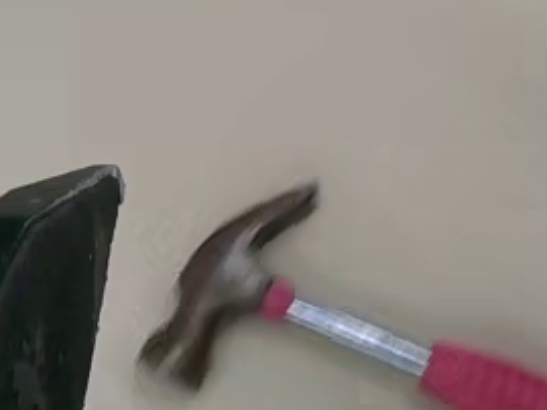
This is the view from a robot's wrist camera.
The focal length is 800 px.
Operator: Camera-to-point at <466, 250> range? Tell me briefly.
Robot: 24.8 cm from the camera.
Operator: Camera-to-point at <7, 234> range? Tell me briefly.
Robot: 7.5 cm from the camera.
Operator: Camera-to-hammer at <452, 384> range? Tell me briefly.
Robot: 22.7 cm from the camera.
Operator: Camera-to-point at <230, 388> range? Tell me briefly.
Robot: 23.8 cm from the camera.
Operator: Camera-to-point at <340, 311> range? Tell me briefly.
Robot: 24.4 cm from the camera.
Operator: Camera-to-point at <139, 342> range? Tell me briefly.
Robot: 24.5 cm from the camera.
